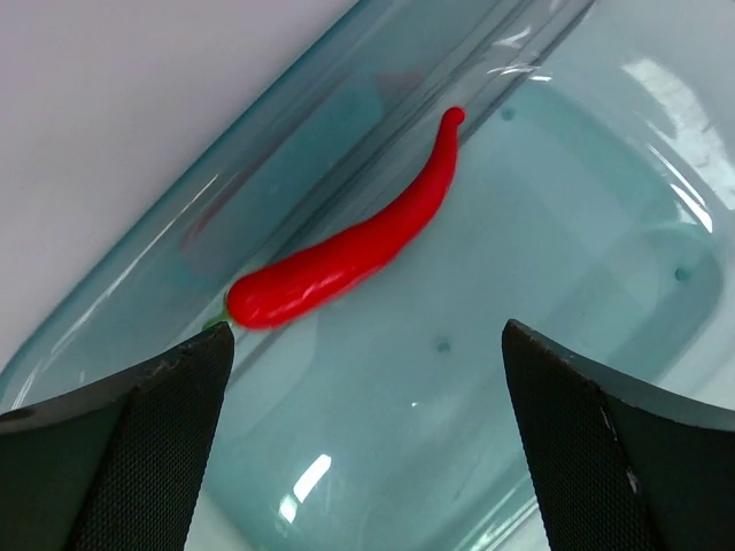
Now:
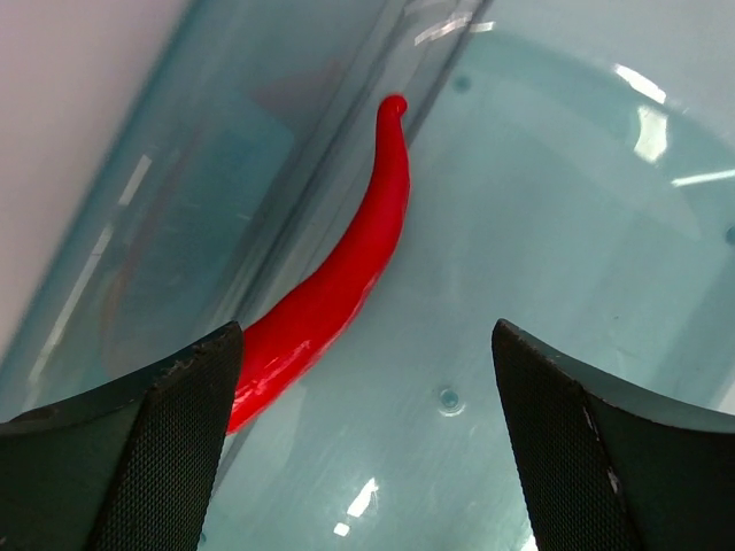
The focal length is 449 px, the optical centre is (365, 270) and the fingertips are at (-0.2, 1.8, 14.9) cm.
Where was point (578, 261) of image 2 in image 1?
[562, 266]
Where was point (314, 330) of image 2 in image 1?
[351, 265]
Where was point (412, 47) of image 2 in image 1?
[479, 77]
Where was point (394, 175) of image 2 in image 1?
[444, 165]
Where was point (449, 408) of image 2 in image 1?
[441, 355]
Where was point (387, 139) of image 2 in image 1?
[445, 138]
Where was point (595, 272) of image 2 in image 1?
[574, 278]
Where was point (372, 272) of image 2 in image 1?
[409, 234]
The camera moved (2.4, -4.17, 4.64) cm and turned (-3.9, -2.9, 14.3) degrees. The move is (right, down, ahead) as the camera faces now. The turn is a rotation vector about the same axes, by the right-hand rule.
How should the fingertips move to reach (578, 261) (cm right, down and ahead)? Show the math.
Match in image 1: (562, 266)
Lens distortion: small
Without the rotation = (562, 266) rotated by (3.9, 2.9, -14.3) degrees = (580, 182)
Disparity in y = 182 − 261 = -79 px
Pixels from centre = 182 − 270 = -88 px
Depth = (focal length × move down − pixels from centre × move ahead) ÷ disparity = (449 × (-4.17) − (-88) × 4.64) ÷ (-79) = (-1872.33 − (-408.32)) ÷ (-79) = -1464.01 ÷ (-79) = 18.5 cm
Right of the camera = (x − centre x) × depth ÷ focal length = (578 − 365) × 18.5 ÷ 449 = 8.8 cm
Down from the camera = (y − centre y) × depth ÷ focal length = (261 − 270) × 18.5 ÷ 449 = -0.4 cm
From the fingertips = (right, down, depth) − fingertips = (8.8, -0.4, 18.5) − (-0.2, 1.8, 14.9) = (9.0, -2.2, 3.6) cm
Between the fingers? no
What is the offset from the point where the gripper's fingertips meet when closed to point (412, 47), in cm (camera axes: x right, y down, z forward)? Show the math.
Match in image 1: (479, 77)
Lens distortion: small
Without the rotation = (479, 77) rotated by (3.9, 2.9, -14.3) degrees = (450, 11)
Disparity in x = 450 − 412 = 38 px
Pixels from centre = 450 − 365 = 85 px
Depth = (focal length × move right − pixels from centre × move ahead) ÷ disparity = (449 × 2.4 − 85 × 4.64) ÷ 38 = (1077.6 − 394.4) ÷ 38 = 683.2 ÷ 38 = 18.0 cm
Right of the camera = (x − centre x) × depth ÷ focal length = (412 − 365) × 18.0 ÷ 449 = 1.9 cm
Down from the camera = (y − centre y) × depth ÷ focal length = (47 − 270) × 18.0 ÷ 449 = -8.9 cm
From the fingertips = (right, down, depth) − fingertips = (1.9, -8.9, 18.0) − (-0.2, 1.8, 14.9) = (2.1, -10.7, 3.1) cm
Between the fingers? no
